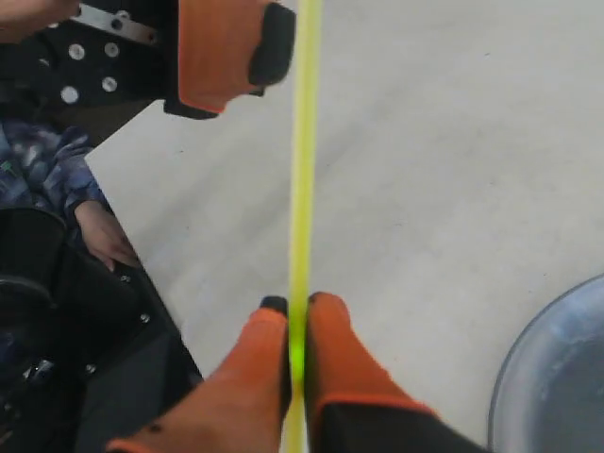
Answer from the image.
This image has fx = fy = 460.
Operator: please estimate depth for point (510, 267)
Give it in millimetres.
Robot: 371 millimetres.
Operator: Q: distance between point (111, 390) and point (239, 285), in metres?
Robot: 0.163 metres.
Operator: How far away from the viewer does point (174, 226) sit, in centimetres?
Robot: 61.0 centimetres.
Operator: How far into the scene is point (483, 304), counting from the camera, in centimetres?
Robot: 36.2 centimetres.
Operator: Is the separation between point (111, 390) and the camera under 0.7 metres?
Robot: Yes.
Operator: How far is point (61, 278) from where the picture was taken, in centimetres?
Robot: 44.4 centimetres.
